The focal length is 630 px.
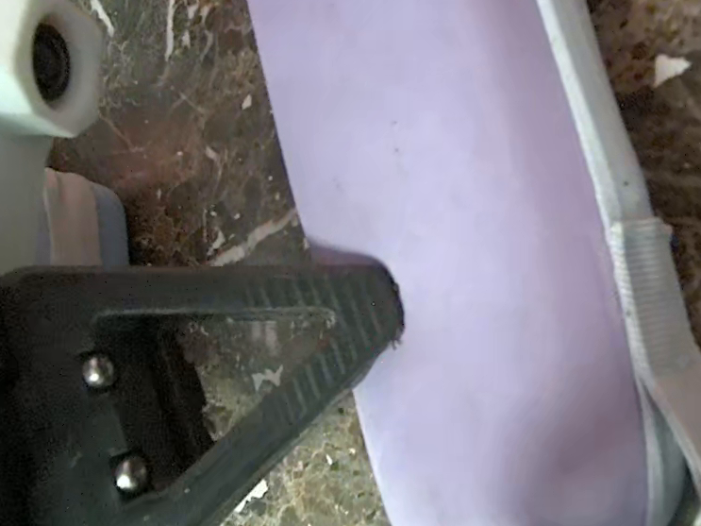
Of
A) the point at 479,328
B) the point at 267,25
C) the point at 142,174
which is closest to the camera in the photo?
the point at 479,328

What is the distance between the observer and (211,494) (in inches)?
5.59

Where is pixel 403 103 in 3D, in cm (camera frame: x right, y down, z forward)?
(1.3, -3.3, 14.2)

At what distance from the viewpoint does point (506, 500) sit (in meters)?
0.122

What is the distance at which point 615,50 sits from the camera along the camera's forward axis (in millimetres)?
138

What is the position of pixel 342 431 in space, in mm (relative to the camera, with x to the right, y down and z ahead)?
(-1, 51, 214)

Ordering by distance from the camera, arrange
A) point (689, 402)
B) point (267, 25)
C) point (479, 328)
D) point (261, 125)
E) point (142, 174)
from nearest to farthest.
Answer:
point (689, 402) → point (479, 328) → point (267, 25) → point (261, 125) → point (142, 174)

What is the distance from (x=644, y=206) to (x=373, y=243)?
0.211 feet

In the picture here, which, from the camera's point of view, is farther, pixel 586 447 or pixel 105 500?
pixel 105 500

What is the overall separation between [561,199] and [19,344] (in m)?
0.111

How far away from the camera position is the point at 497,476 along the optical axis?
4.86 inches

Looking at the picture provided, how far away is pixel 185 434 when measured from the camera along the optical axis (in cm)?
16.8

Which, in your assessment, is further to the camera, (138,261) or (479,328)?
(138,261)

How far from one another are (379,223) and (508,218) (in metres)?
0.037

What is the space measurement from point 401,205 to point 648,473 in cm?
7.4

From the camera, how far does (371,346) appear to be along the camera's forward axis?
0.483 ft

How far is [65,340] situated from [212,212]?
0.128 metres

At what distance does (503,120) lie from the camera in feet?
0.401

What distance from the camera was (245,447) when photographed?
14.5 centimetres

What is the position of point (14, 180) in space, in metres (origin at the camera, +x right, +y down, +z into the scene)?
(-0.080, -0.019, 0.180)

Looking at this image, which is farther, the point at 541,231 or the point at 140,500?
the point at 140,500

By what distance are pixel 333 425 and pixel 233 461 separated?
0.249 feet

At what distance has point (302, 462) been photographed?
0.753ft
